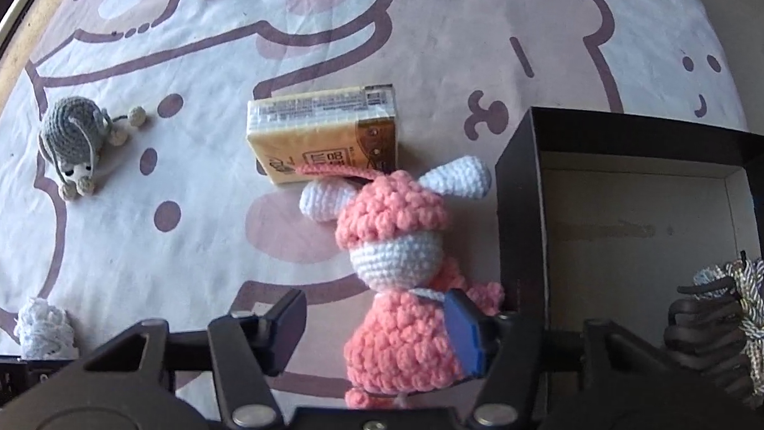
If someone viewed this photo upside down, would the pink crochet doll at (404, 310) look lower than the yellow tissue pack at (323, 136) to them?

no

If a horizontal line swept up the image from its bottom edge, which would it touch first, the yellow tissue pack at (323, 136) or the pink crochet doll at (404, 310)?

the pink crochet doll

